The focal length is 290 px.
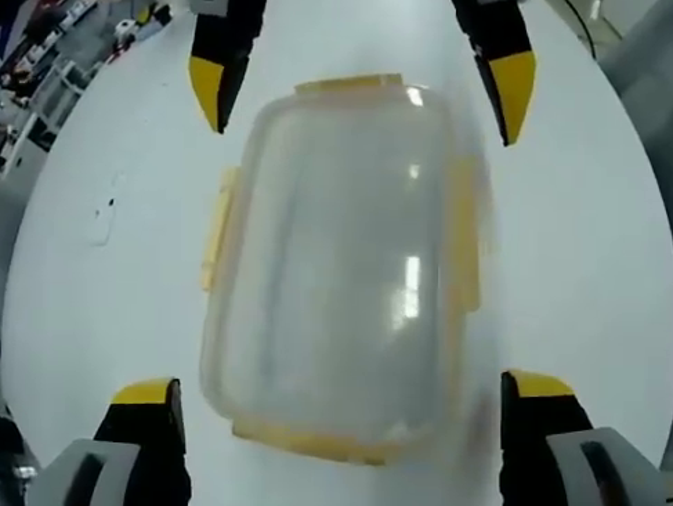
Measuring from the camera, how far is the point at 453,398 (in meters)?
0.146

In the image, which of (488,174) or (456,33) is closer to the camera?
(488,174)

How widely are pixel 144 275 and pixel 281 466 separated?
0.200 metres

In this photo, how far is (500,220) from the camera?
0.561 feet

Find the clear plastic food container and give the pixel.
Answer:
[342,271]

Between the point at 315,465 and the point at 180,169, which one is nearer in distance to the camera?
the point at 315,465

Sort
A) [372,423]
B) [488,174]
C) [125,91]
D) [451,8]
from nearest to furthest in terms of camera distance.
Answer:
[372,423], [488,174], [451,8], [125,91]

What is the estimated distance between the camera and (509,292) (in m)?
0.157

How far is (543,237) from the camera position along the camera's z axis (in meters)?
0.160

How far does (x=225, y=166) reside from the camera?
0.242m

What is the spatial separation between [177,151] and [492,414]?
360 millimetres

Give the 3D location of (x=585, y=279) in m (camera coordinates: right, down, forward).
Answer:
(0.166, 0.019, 0.143)

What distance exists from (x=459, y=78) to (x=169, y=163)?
302mm

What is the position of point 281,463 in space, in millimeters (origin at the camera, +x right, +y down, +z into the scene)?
(-37, 140, 156)

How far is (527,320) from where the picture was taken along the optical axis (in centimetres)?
14.9

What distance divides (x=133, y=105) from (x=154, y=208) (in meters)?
0.272

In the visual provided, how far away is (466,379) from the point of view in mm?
149

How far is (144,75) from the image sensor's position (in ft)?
1.293
